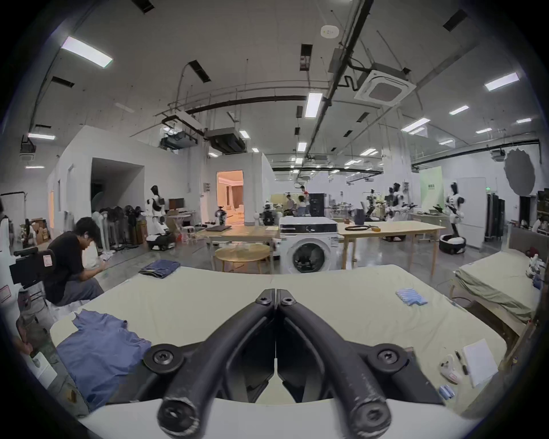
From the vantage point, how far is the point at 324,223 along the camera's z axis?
5.168ft

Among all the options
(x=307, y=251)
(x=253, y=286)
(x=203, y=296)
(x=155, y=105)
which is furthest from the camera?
(x=155, y=105)

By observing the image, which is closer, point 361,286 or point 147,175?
point 361,286

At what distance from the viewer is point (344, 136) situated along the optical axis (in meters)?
7.997

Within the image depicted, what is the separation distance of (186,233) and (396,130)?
884.8cm

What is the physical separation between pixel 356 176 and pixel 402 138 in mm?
3091

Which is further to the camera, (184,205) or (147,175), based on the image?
(184,205)

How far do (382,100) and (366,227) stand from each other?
9.704 ft

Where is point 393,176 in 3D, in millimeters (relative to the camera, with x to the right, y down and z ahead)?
(4786, -1741, 5277)

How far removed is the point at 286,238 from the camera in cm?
159.3

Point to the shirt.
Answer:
(100, 347)

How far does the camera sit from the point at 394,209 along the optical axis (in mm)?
3630

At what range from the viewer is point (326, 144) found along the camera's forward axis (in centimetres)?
829.8

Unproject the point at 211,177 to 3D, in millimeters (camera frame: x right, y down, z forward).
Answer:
(-2720, -1791, 6495)

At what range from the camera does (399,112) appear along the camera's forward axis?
185.96 inches

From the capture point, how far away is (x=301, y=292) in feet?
2.783

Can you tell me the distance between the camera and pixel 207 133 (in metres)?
4.865

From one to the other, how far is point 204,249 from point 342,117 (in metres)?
8.114
